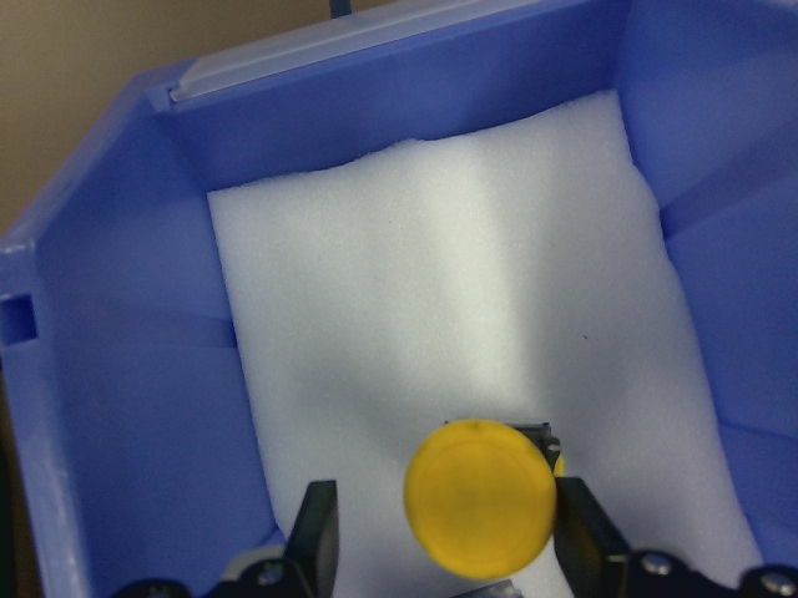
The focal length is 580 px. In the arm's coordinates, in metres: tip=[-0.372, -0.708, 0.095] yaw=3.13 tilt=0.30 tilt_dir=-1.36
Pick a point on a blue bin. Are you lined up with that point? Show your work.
Blue bin: at (145, 485)
Where the gripper would land: (444, 507)
Gap right in the picture ≈ -0.076 m
Gap up in the picture ≈ 0.010 m
Picture right, in the arm's axes = (cos(yaw), sin(yaw)) = (cos(3.13), sin(3.13)) = (-1.000, 0.012)
Picture up, in the arm's axes = (-sin(yaw), cos(yaw)) = (-0.012, -1.000)
Move = gap right * picture right + gap up * picture up = -0.076 * (-1.000, 0.012) + 0.010 * (-0.012, -1.000) = (0.076, -0.011) m
Goal = tip + move = (-0.372, -0.708) + (0.076, -0.011) = (-0.296, -0.719) m
Length of the move = sqrt(0.076^2 + (-0.011)^2) = 0.077 m
Lined up (within 0.02 m)? 0.077 >= 0.02, so no
